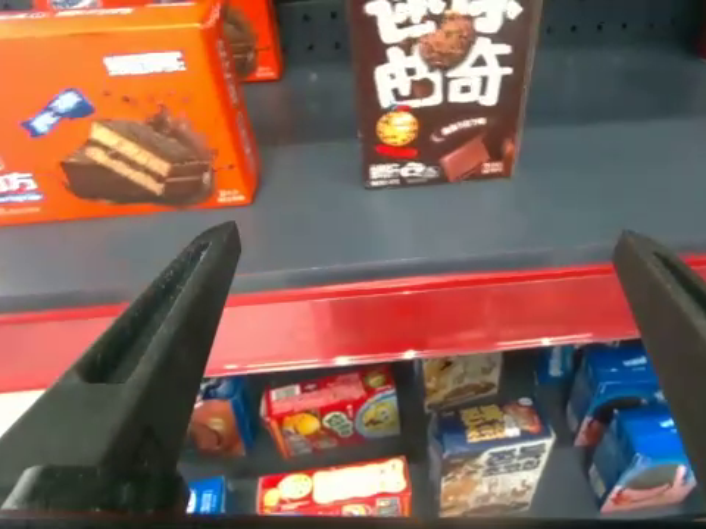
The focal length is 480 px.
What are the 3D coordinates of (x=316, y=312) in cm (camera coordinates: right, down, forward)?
(-1.7, 2.4, 23.9)

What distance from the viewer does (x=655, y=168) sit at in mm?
283

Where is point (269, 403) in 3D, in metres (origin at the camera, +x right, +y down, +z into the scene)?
(-0.099, 0.167, 0.581)

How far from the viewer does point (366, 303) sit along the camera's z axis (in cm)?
23.8

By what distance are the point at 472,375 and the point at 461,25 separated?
0.472 metres

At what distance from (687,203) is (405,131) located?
164mm

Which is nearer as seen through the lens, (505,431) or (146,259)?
(146,259)

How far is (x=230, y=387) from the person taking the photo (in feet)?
1.939

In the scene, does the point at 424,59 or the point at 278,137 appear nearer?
the point at 424,59

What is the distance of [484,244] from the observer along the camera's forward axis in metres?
0.244

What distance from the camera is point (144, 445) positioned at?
0.258ft

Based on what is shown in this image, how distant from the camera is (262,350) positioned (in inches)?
9.90

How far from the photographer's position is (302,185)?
0.973 feet

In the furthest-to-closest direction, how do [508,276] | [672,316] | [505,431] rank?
[505,431], [508,276], [672,316]

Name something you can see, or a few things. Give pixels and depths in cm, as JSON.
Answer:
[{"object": "cookie box", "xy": [449, 88], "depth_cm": 24.4}, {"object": "orange cake box", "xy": [86, 125], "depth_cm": 25.9}]

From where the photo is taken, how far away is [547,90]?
1.221ft

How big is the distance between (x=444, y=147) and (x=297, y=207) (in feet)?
0.296

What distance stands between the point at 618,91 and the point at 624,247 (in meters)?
0.318
